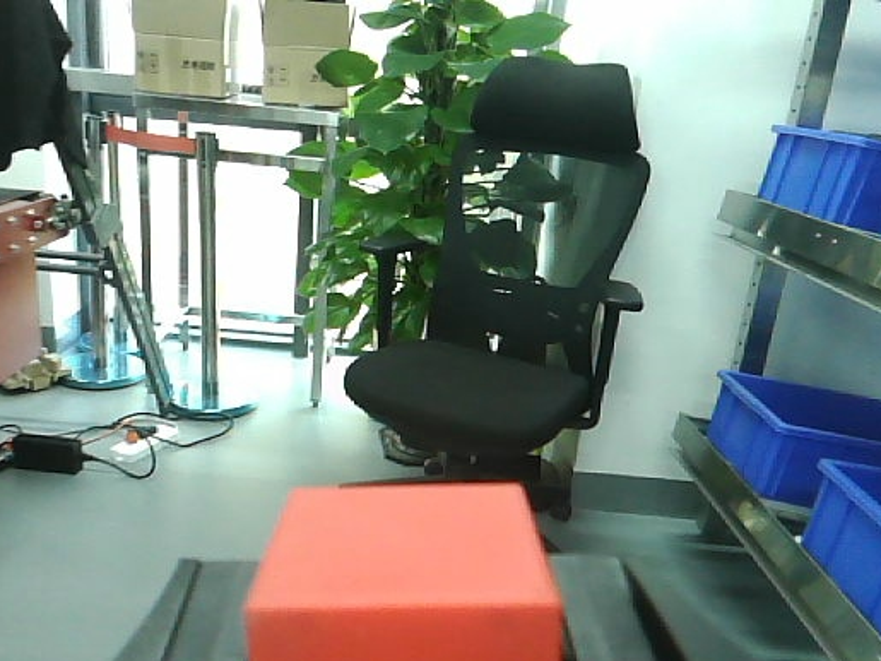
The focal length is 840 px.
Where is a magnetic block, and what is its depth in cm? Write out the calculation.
Pixel: (406, 615)
Opposite edges: (248, 652), (560, 652)
Apparent span = 560 − 248 = 312 px
Actual span ≈ 2.9 cm
Depth = focal length × actual span ÷ apparent span = 840 × 2.9 ÷ 312 = 7.8 cm
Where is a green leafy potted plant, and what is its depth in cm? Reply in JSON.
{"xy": [409, 107], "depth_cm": 240.3}
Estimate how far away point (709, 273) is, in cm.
206.5
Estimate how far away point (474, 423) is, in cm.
168.3
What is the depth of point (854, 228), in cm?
147.1
